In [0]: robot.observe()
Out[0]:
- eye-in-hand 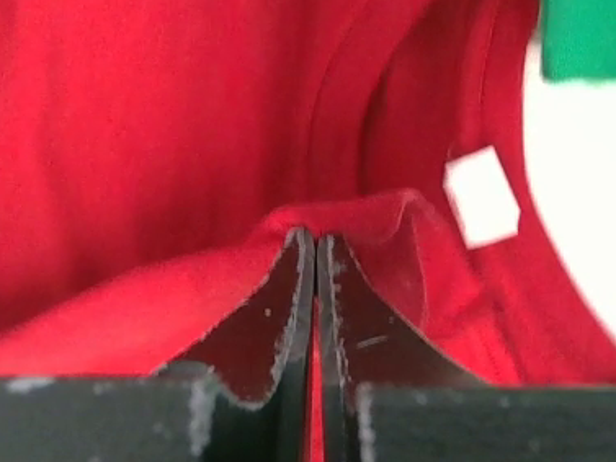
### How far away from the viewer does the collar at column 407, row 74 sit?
0.240 m

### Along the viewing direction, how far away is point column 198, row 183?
0.273 m

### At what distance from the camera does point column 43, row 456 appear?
0.034 m

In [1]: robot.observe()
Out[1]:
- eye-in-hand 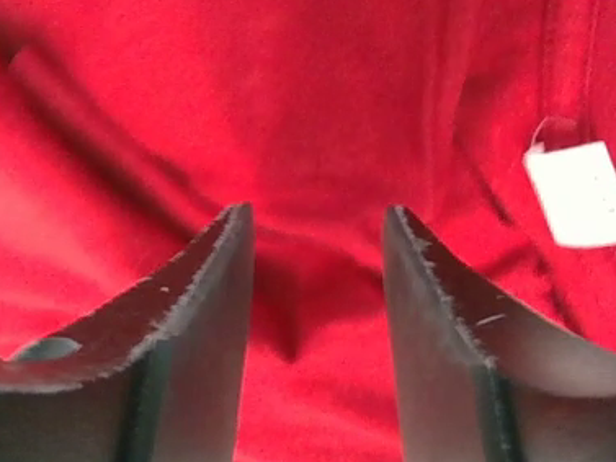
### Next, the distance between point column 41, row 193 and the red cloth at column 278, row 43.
0.089 m

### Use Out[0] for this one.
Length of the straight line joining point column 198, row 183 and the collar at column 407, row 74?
0.099 m

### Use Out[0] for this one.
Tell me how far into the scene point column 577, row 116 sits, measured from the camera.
0.210 m

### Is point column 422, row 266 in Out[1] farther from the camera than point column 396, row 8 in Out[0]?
No

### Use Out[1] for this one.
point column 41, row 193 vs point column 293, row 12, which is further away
Point column 41, row 193

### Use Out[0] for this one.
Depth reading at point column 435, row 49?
0.233 m

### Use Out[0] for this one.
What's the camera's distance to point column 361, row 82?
0.247 m

